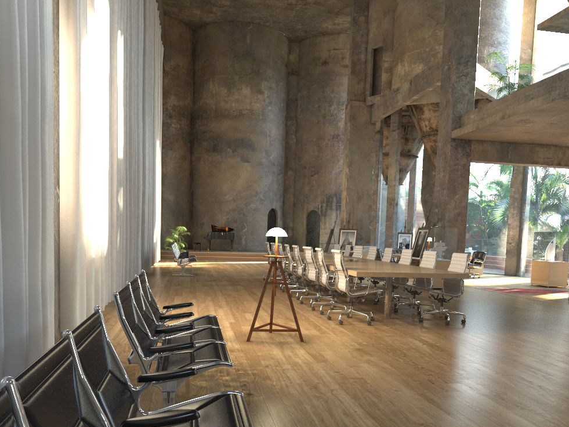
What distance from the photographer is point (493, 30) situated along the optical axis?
1693 centimetres

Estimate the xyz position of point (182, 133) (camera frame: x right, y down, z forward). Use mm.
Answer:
(-5166, -4010, 26550)

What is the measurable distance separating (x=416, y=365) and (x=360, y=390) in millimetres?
1089

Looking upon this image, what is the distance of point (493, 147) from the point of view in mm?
13812

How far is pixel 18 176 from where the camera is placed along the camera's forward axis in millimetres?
3487

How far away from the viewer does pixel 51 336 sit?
175 inches

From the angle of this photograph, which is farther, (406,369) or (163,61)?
(163,61)

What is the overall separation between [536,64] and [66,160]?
37794 mm

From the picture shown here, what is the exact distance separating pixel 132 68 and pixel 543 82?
8.10 m

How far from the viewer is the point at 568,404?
3.67m

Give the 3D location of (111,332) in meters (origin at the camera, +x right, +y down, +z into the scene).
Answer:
(-2.04, 1.39, 5.87)

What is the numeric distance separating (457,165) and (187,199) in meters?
16.4

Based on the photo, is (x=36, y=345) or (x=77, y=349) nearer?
(x=77, y=349)

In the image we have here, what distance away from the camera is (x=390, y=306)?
24.7ft

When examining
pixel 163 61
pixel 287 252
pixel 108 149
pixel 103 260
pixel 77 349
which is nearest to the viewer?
pixel 77 349

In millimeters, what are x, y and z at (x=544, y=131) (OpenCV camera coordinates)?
(6186, -1909, 12483)

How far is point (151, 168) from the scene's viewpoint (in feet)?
49.8

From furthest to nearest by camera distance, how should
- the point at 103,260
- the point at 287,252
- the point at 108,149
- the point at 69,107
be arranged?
the point at 287,252 → the point at 108,149 → the point at 103,260 → the point at 69,107

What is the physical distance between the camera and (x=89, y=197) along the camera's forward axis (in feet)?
20.0

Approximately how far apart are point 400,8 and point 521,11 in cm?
1175

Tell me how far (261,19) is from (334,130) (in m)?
6.35

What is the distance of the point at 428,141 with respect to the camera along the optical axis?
18.5m
